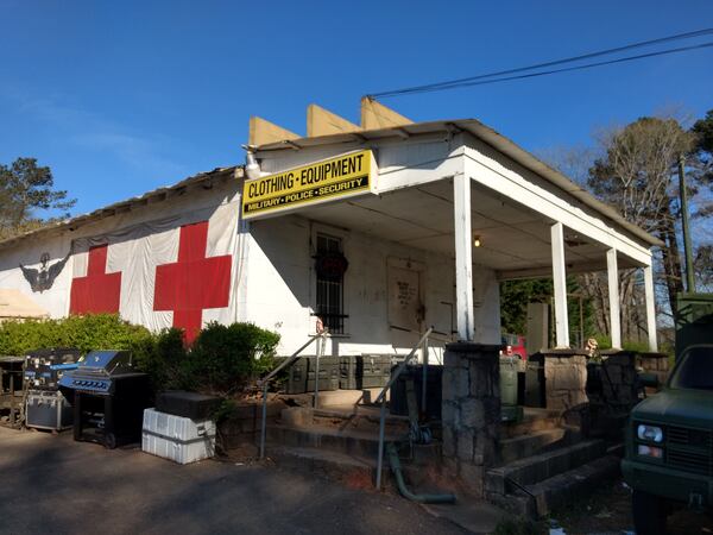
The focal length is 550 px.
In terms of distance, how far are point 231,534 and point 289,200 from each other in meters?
5.02

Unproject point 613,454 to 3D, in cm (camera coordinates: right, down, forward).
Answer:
(381, 277, 812)

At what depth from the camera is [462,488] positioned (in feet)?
19.0

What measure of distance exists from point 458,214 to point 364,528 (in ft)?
12.4

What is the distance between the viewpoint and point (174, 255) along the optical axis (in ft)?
34.6

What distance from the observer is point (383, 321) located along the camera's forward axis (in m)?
11.6

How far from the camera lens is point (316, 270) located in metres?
10.2

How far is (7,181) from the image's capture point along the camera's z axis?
4138 centimetres

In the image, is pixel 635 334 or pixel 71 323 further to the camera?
pixel 635 334

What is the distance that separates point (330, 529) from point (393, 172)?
4.65m

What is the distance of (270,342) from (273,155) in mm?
3078

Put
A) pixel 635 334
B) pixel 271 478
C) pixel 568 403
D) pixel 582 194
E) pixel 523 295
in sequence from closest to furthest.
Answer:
pixel 271 478 → pixel 568 403 → pixel 582 194 → pixel 523 295 → pixel 635 334

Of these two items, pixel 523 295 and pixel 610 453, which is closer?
pixel 610 453

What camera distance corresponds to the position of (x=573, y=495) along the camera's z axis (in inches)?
247

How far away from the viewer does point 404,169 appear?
24.9ft

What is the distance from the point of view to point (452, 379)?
6055 mm

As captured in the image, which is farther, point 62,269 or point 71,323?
point 62,269

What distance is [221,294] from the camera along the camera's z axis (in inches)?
371

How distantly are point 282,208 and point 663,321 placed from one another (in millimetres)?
32385

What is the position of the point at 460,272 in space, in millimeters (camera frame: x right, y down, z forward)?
(1274, 66, 6719)

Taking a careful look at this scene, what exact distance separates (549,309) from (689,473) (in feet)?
25.9

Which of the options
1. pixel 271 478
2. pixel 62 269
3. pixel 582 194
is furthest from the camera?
pixel 62 269

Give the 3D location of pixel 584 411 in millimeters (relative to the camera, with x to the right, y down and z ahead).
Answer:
(3316, 2104, 7988)
